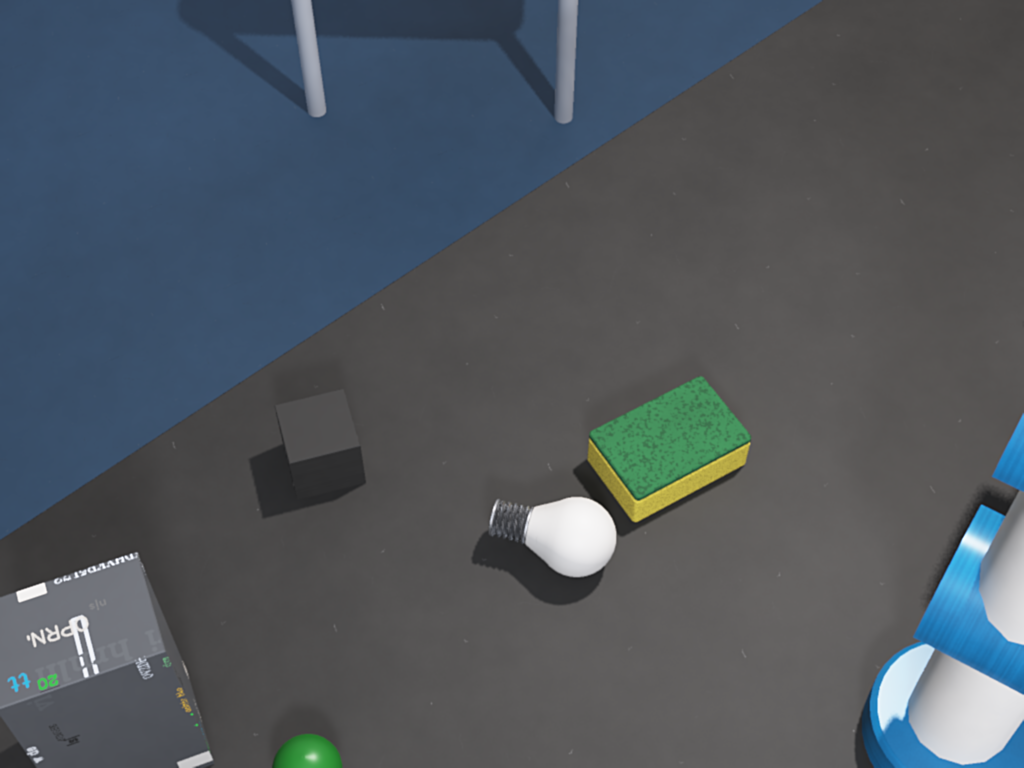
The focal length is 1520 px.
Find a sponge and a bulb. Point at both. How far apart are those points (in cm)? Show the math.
Sponge: at (668, 448), depth: about 103.9 cm
Bulb: at (560, 533), depth: about 98.6 cm
Difference in the image plane: about 9.2 cm
Depth difference = 103.9 - 98.6 = 5.3 cm
Total distance = sqrt(difference in the image plane^2 + depth difference^2) = sqrt(9.2^2 + 5.3^2) = 10.6 cm
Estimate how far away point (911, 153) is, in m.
1.24
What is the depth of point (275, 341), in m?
2.09
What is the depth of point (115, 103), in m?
2.35
